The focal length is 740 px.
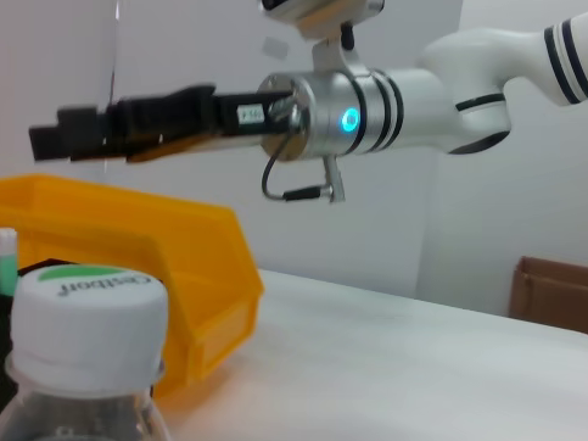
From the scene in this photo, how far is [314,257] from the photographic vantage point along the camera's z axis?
0.900 m

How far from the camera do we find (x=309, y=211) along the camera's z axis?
0.892 meters

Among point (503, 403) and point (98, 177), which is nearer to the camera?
point (503, 403)

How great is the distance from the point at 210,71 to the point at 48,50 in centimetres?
19.6

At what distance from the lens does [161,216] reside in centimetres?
59.0

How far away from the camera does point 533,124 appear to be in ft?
8.778

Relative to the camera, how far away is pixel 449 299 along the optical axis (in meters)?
2.842

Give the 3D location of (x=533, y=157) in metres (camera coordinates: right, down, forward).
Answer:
(0.861, -0.226, 2.698)

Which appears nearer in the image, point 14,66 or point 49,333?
point 49,333

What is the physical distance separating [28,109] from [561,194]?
2313 millimetres

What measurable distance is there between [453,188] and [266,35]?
200.5 centimetres

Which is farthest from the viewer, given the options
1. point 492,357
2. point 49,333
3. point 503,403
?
point 492,357

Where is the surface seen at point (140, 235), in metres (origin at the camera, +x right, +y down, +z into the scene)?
(-0.094, 0.009, 0.455)

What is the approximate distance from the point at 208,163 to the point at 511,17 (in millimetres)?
1982

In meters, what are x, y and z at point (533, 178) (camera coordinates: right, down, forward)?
(0.865, -0.152, 2.711)

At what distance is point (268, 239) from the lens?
0.908 metres

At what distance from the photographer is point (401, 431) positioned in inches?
20.05

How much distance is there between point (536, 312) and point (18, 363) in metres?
2.456

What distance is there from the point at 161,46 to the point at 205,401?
51.4 cm

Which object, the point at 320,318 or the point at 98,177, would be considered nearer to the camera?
the point at 320,318

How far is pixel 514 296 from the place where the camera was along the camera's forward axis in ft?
8.458

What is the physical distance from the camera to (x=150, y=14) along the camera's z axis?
0.885 metres

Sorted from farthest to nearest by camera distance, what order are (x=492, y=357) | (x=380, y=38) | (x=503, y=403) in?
(x=380, y=38), (x=492, y=357), (x=503, y=403)
